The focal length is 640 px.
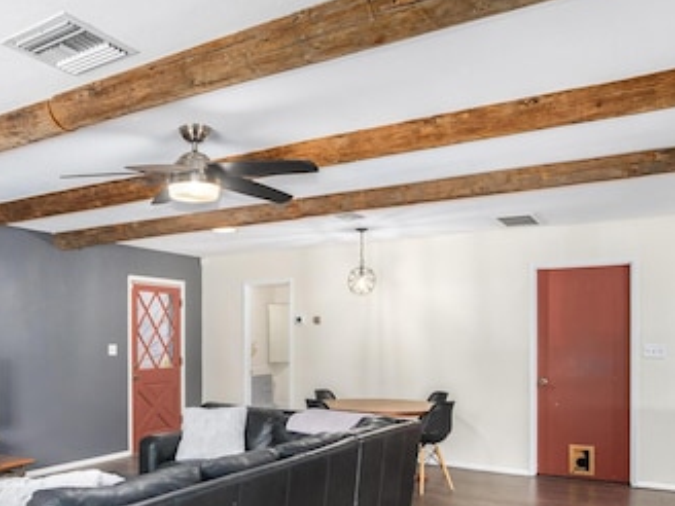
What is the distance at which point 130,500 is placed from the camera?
83.0 inches

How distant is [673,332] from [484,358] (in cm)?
162

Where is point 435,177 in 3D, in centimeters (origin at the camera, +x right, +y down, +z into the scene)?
(66, -51, 482)

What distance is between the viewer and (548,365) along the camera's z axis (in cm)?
666

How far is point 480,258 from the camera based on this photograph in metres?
6.99

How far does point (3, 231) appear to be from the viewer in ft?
18.8

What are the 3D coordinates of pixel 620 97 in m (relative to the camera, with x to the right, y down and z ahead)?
(1.23, -0.67, 3.22)

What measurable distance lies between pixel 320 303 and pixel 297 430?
323 centimetres

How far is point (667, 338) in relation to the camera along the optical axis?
630cm

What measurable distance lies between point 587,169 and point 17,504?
3859mm

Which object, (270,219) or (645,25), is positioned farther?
(270,219)

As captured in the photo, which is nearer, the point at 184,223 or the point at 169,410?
the point at 184,223

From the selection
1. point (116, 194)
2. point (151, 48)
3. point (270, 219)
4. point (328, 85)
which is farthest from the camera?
point (270, 219)

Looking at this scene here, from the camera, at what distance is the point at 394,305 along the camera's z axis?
7.31 metres

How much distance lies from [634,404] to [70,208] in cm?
527

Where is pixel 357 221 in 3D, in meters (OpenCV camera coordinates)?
(0.15, -0.28, 6.12)

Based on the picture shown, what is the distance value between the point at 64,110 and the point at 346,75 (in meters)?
1.27

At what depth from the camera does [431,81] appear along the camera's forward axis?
3040mm

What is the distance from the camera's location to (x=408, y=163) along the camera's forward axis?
432cm

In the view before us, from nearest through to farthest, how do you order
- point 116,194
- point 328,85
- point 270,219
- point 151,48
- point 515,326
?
point 151,48 < point 328,85 < point 116,194 < point 270,219 < point 515,326

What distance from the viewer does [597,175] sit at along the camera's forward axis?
14.7ft

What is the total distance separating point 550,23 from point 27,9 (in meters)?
1.84

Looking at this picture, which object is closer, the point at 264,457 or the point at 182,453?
the point at 264,457
